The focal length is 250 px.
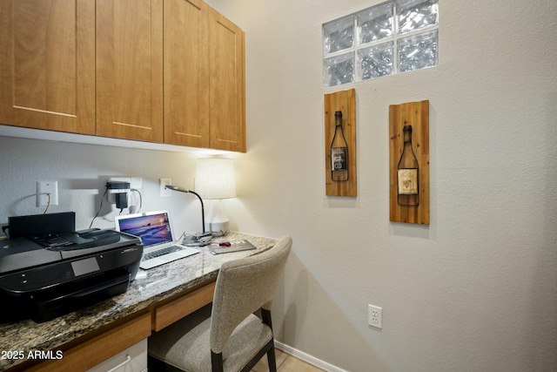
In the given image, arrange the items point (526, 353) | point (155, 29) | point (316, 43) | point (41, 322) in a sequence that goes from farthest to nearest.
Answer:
point (316, 43), point (155, 29), point (526, 353), point (41, 322)

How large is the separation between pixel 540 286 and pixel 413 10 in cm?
147

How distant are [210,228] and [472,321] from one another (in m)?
1.67

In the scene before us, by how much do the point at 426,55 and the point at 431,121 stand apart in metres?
0.37

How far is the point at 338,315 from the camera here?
5.19ft

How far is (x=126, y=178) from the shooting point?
1.57 metres

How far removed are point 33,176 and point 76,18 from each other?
75cm

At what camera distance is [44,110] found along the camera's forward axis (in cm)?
98

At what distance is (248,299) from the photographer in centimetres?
103

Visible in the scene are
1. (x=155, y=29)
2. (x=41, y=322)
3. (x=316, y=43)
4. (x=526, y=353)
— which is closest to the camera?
(x=41, y=322)

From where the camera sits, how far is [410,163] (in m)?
1.33

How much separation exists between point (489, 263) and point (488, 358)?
450 millimetres

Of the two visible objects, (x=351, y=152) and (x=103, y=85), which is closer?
(x=103, y=85)

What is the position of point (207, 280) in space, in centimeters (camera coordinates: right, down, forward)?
(-36, 48, 126)

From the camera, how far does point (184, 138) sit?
1.52m

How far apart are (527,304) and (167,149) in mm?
2107

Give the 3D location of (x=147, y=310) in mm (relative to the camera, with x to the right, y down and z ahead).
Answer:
(-523, 497, 1006)

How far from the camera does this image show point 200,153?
79.0 inches

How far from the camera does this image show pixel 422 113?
1.29 m

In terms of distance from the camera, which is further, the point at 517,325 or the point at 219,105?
the point at 219,105

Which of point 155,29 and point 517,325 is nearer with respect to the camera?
point 517,325

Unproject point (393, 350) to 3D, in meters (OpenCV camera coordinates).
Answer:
(0.65, 0.92, 1.41)

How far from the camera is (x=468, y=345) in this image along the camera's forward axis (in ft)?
4.02
